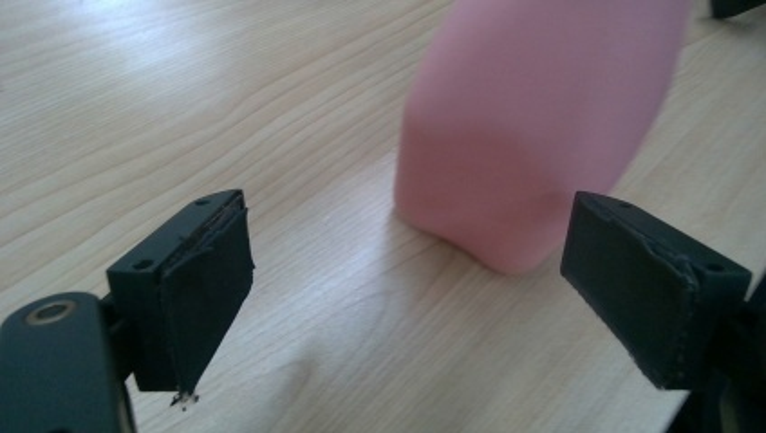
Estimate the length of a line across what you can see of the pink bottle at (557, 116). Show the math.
Actual span ≈ 6.5 cm
Edge pixels: (430, 47), (631, 156)
Span in the image = √((631 − 430)² + (156 − 47)²) = 229 px
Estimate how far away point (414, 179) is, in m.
0.141
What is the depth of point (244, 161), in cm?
18.5
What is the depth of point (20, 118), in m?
0.189
